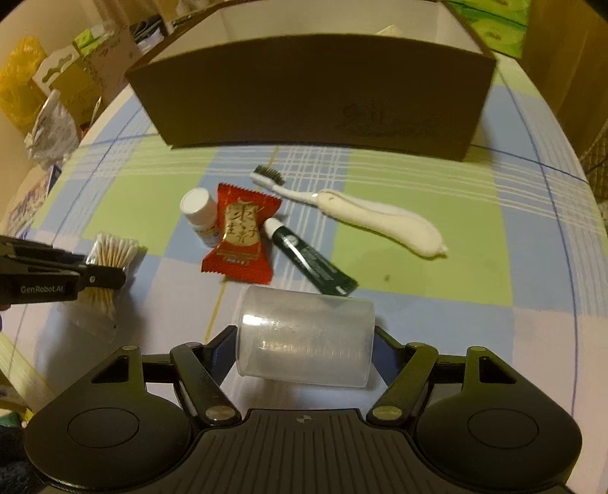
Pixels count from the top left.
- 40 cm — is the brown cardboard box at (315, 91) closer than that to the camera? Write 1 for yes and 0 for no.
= 1
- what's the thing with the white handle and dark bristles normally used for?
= brushing teeth
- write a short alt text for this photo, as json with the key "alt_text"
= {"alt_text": "a black gripper holding a clear plastic container over a table with toiletries, a red packet and an open box"}
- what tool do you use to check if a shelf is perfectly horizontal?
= a spirit level
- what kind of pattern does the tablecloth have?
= checks and stripes
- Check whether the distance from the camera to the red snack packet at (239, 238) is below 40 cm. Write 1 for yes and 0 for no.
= 1
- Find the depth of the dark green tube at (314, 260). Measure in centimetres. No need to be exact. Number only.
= 19
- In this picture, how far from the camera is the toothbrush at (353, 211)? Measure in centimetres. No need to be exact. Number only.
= 21
